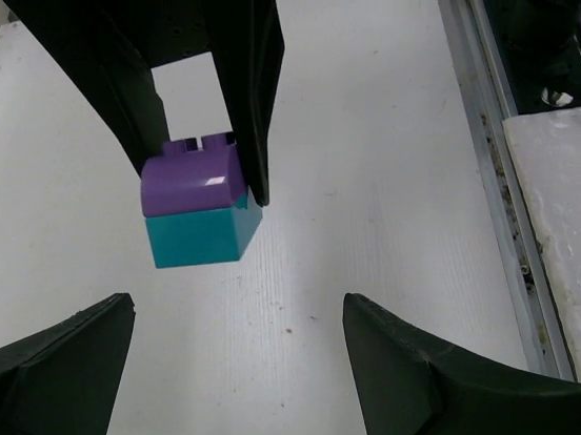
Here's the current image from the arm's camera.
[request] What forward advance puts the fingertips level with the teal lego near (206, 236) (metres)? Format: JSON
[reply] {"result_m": 0.013}
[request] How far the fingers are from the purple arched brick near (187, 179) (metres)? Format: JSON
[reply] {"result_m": 0.047}
